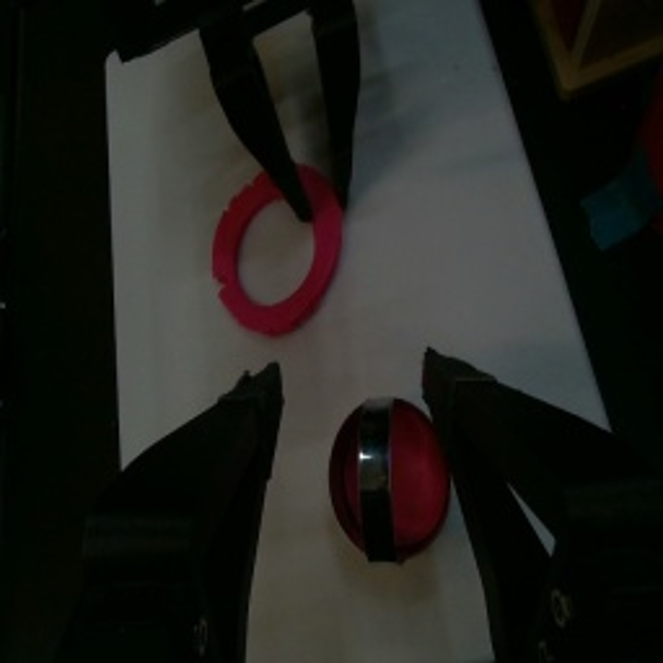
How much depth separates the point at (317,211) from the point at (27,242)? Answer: 6.9 centimeters
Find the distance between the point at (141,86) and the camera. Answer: 32.2 centimeters
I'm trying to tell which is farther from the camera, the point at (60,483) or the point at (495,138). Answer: the point at (60,483)
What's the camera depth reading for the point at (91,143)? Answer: 32.5 centimeters
